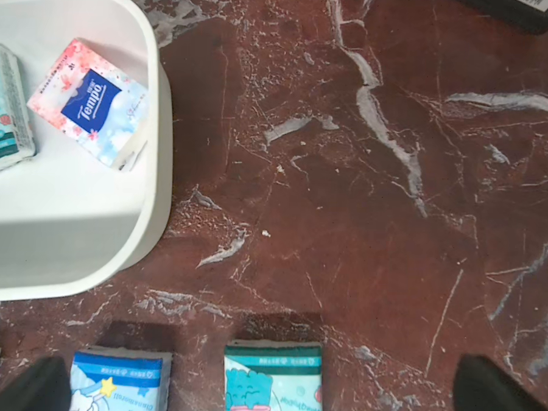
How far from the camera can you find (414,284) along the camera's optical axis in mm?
259

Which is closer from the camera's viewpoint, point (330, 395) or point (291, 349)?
point (291, 349)

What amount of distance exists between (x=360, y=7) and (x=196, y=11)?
0.12 m

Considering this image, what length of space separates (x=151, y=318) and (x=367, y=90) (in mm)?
197

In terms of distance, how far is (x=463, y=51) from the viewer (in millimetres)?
272

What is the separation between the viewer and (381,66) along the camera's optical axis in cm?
27.5

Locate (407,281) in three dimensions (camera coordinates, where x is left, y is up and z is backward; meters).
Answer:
(-0.080, -0.040, -0.259)

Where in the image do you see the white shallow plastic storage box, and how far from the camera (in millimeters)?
(63, 251), 263 millimeters

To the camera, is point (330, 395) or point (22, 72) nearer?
point (330, 395)

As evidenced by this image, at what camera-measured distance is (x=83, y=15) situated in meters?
0.24

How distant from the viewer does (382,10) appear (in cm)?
27.9

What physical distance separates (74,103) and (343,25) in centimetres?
18.9

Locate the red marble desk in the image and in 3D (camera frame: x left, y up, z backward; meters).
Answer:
(508, 163), at (-0.146, 0.026, -0.262)

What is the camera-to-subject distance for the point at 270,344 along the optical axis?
0.818 ft

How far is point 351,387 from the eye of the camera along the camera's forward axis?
0.26m

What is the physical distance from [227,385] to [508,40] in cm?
26.8

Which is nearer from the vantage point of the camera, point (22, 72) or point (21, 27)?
point (21, 27)

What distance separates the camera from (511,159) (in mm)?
262

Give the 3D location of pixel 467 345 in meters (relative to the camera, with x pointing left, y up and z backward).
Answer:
(-0.110, -0.072, -0.253)
